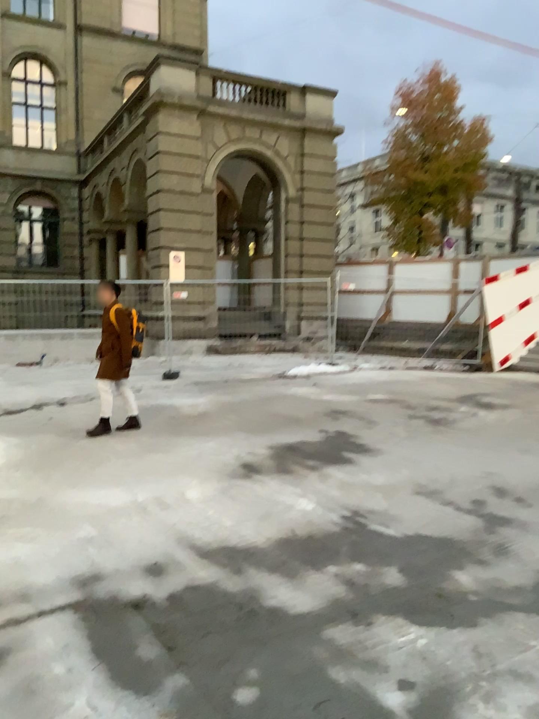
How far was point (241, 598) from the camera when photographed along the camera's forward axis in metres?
2.97

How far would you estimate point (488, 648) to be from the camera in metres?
2.51

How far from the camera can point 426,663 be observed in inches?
95.5

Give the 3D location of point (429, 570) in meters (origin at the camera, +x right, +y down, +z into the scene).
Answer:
(0.88, 1.20, 3.27)

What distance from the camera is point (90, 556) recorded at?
351 centimetres

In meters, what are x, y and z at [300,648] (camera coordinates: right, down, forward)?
(0.14, 1.26, 2.53)

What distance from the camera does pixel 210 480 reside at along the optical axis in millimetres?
4965

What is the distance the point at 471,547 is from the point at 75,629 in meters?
2.25

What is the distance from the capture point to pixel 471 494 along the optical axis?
445 cm

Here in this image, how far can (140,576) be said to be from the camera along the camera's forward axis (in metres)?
3.25

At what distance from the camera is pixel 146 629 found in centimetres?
271

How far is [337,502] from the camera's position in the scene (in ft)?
14.4

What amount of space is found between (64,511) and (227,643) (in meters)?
2.12

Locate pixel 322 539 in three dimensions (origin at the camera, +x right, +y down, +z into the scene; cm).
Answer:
(34, 117, 373)
